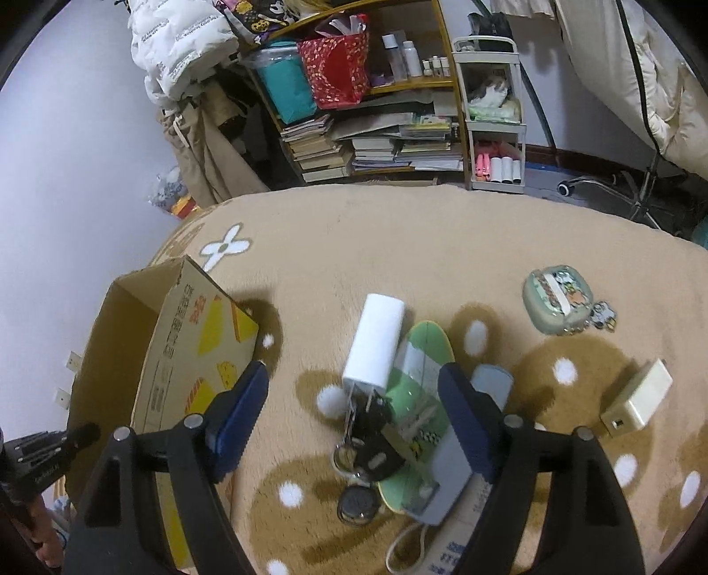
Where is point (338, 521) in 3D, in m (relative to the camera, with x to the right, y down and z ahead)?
(-0.010, 0.163, 0.146)

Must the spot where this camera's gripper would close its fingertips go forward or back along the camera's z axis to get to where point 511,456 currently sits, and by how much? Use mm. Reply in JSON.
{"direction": "back", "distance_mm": 75}

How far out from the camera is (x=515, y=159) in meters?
0.766

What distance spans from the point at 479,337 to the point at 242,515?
0.246 metres

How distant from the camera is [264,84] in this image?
2.321 feet

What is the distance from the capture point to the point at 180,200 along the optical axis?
100.9 cm

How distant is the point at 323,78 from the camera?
0.628 meters

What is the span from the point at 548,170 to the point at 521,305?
1105mm

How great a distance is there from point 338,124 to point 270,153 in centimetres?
37.6

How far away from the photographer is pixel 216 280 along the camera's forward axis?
32.8 cm

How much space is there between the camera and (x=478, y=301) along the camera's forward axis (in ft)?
0.693

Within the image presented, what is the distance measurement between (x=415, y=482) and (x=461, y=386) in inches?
4.29

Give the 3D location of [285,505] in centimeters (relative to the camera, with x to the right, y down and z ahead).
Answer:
(-5.1, 16.3, 15.9)

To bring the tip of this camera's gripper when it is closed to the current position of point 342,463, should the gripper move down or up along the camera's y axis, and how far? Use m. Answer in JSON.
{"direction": "down", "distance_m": 0.087}

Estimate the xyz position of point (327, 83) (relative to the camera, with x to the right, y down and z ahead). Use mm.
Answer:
(-77, -637, 646)

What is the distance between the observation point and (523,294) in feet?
0.648

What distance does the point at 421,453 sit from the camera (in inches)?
6.25

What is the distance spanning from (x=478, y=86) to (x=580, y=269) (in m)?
0.854

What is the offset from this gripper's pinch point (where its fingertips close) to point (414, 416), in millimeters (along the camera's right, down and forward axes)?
(43, 50, 45)

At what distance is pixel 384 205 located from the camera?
0.322 m

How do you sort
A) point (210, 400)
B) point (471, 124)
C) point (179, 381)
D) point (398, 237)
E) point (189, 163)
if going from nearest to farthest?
point (179, 381) → point (210, 400) → point (398, 237) → point (471, 124) → point (189, 163)

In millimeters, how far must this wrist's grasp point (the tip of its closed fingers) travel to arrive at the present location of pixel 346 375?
35

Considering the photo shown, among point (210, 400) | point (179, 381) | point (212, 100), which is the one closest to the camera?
point (179, 381)

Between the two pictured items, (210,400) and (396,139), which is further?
(396,139)

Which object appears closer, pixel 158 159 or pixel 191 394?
pixel 191 394

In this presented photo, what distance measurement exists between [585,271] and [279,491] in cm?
32.8
